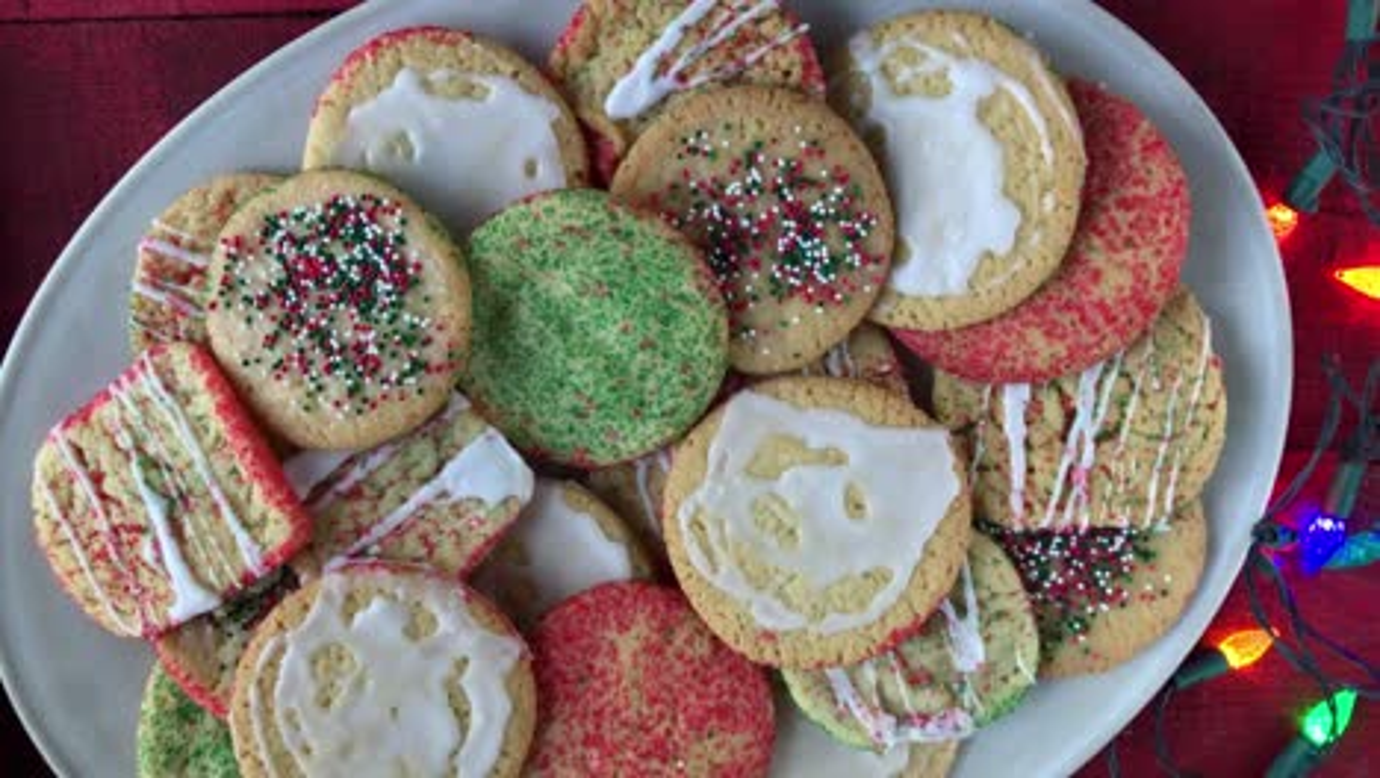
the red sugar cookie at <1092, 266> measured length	7.3 cm
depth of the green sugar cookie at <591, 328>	57.3 cm
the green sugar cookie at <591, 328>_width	6.9 cm
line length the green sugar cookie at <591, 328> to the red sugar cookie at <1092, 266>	12.8 cm
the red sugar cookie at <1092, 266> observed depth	58.7 cm
